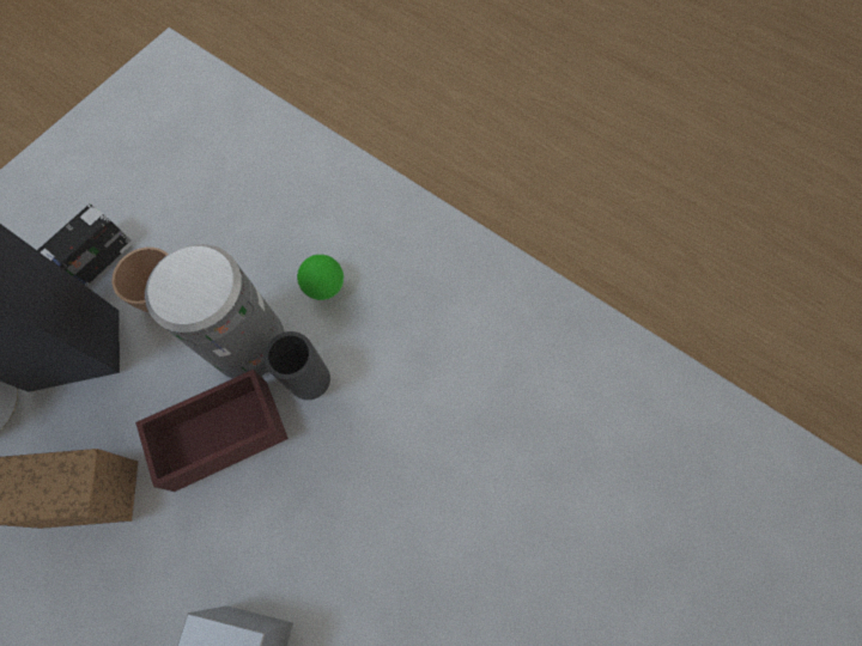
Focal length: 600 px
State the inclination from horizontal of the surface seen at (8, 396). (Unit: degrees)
90
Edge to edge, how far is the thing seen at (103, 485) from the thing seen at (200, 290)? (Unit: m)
0.094
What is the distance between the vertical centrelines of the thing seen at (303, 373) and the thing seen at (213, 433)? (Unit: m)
0.083
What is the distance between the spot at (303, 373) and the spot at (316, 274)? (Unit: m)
0.097
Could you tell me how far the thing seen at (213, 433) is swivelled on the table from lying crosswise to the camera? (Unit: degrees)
25
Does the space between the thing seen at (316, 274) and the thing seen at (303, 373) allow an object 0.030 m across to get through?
yes
